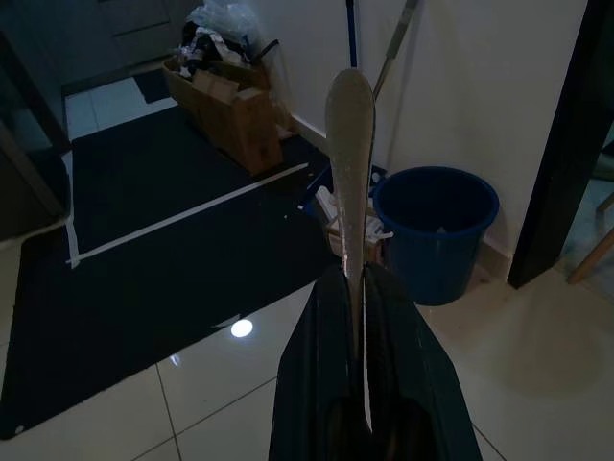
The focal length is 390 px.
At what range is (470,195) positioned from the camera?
95.9 centimetres

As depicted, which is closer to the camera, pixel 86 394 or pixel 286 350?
pixel 286 350

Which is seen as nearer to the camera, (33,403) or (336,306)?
(336,306)

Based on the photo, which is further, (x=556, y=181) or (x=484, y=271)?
(x=484, y=271)

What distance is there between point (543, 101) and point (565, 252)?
20.26 inches

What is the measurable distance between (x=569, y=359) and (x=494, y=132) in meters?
0.512

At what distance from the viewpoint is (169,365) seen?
969mm

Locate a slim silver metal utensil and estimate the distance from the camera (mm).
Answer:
(351, 164), 112 mm

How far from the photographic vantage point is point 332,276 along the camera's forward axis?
0.312 ft

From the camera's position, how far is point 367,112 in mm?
114

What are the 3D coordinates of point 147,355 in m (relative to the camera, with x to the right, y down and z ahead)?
(-0.415, 0.327, 1.002)

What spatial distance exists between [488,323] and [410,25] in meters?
0.723

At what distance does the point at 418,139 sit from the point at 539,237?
391mm

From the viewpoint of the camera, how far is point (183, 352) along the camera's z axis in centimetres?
99.2

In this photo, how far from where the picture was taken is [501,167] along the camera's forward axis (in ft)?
2.917

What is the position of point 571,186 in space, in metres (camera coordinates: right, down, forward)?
(0.557, -0.085, 0.854)

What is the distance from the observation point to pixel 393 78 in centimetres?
106.8

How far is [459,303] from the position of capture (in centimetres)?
98.9
